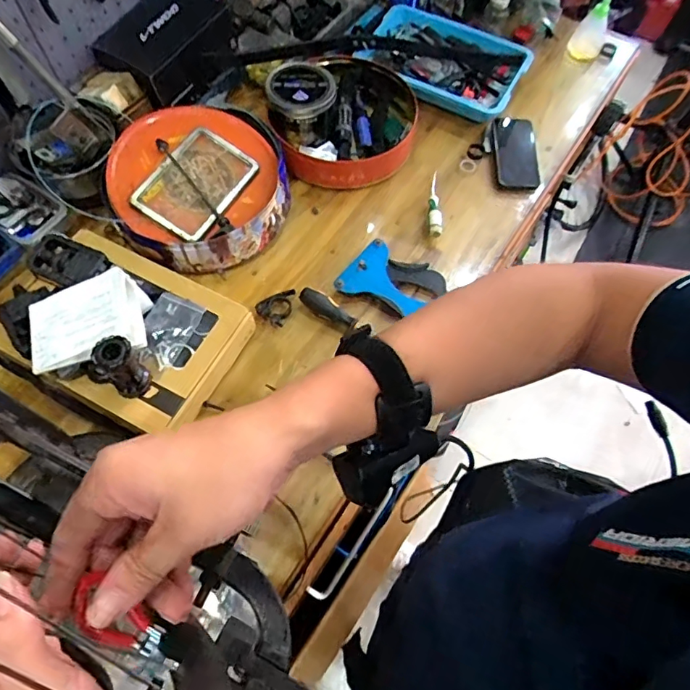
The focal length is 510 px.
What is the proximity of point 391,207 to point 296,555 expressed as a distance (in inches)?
23.85

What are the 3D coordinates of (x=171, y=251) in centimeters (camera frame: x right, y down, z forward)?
(-27.1, -14.5, 79.1)

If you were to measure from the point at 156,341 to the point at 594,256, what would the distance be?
198.2 cm

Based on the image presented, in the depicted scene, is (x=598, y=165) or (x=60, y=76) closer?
(x=60, y=76)

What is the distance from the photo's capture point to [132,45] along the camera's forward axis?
86.1 centimetres

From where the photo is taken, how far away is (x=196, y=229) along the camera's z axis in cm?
79.6

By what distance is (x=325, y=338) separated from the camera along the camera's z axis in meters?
0.807

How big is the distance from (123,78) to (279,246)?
1.267ft

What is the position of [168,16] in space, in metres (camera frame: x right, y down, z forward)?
(-0.306, -0.570, 0.880)

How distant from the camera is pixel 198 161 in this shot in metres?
0.837

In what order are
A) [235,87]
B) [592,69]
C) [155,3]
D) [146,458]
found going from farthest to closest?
1. [592,69]
2. [235,87]
3. [155,3]
4. [146,458]

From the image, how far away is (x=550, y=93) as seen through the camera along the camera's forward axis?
1.156m

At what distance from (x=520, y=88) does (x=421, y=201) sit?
0.425 metres

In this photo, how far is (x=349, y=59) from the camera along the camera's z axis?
1.009 m

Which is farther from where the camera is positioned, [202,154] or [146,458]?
[202,154]

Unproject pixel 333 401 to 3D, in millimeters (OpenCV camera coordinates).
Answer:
(-6, 30, 269)

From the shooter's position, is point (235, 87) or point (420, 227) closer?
point (420, 227)

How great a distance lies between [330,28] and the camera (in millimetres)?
1024

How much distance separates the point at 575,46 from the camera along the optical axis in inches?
46.44

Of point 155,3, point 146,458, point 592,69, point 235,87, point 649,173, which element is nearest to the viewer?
point 146,458

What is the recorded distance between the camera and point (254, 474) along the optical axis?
0.832 feet

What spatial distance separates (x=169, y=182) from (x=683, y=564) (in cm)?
81.7

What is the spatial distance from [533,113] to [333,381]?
1113 mm
